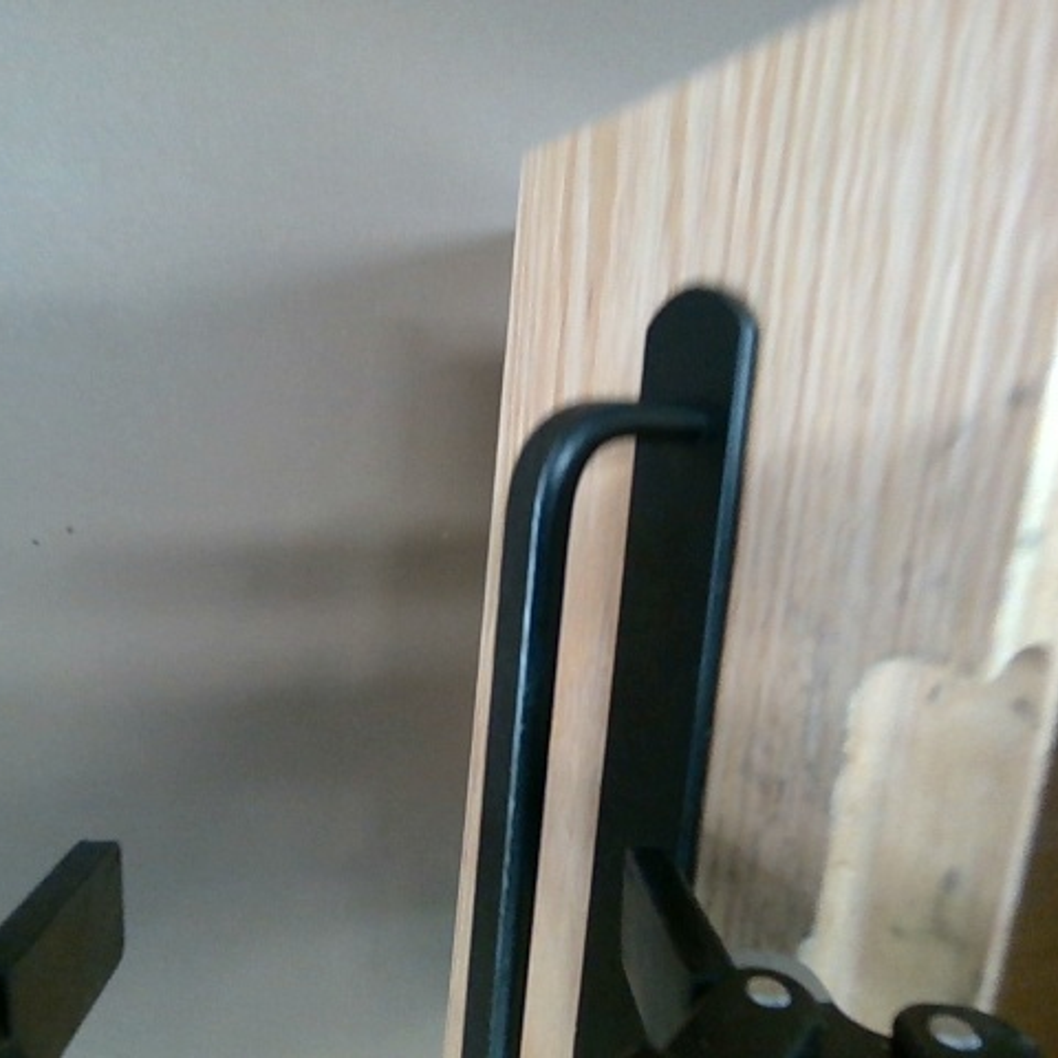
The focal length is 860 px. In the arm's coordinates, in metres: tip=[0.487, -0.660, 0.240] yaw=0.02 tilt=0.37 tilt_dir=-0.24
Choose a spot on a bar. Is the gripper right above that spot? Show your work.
Bar: at (521, 726)
Spot straight below the gripper: (211, 534)
Gap right in the picture ≈ 0.029 m
Gap up in the picture ≈ 0.017 m (measured parallel to the ground, though from here the point appears below the landing spot)
Picture right, in the arm's axes = (cos(yaw), sin(yaw)) = (cos(0.02), sin(0.02)) = (1.000, 0.020)
Picture up, in the arm's axes = (-sin(yaw), cos(yaw)) = (-0.020, 1.000)
Move = gap right × picture right + gap up × picture up = 0.029 × (1.000, 0.020) + 0.017 × (-0.020, 1.000) = (0.029, 0.018) m
Goal = tip + move = (0.487, -0.660) + (0.029, 0.018) = (0.516, -0.642) m
Length of the move = √(0.029² + 0.018²) = 0.034 m
Lined up (within 0.02 m)? 0.034 ≥ 0.02, so no
